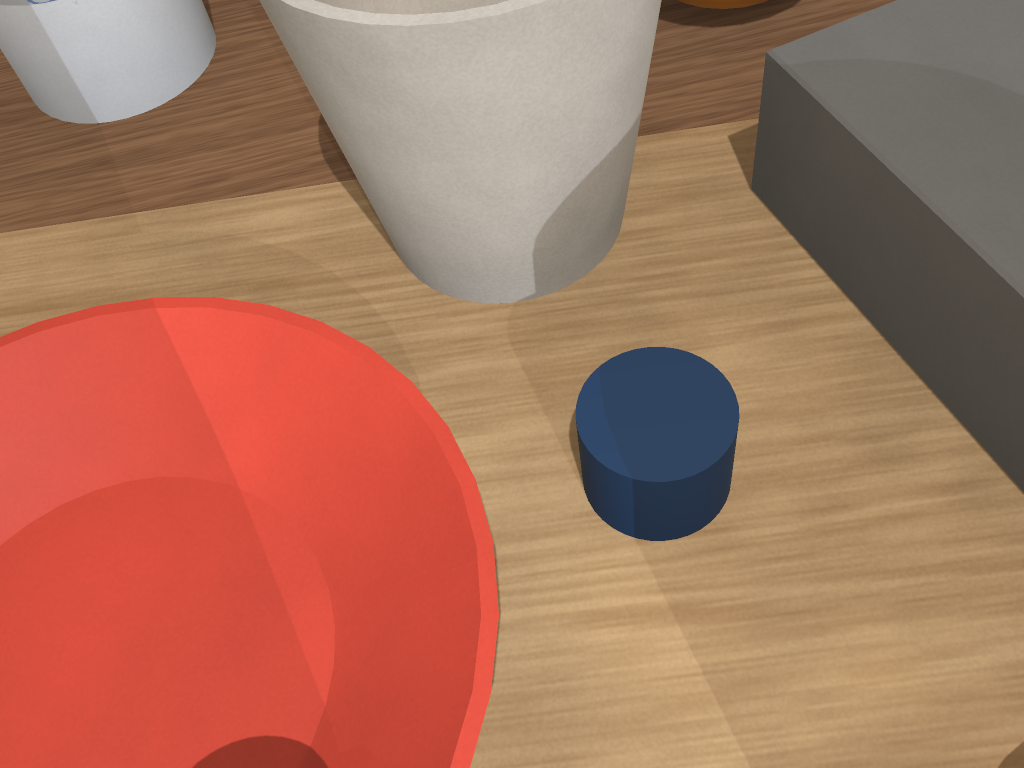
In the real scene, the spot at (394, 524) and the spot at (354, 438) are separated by 0.02 m, point to point.
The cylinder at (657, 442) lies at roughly 0.18 m from the camera.
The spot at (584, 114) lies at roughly 0.19 m from the camera.
